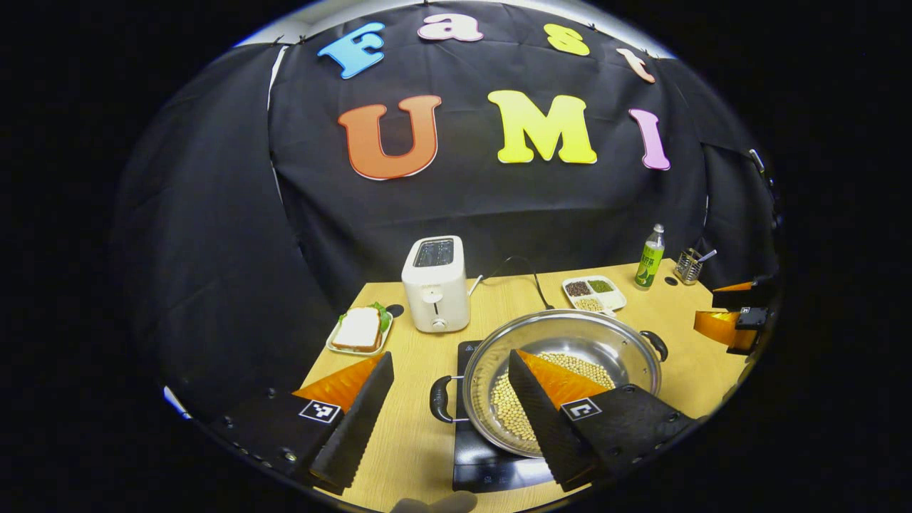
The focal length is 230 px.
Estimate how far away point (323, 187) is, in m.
0.570
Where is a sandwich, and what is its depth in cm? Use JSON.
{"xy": [359, 329], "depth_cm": 42.0}
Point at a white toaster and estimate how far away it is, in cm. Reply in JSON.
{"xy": [436, 284], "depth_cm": 39.4}
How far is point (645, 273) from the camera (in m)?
0.452
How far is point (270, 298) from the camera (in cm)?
51.4
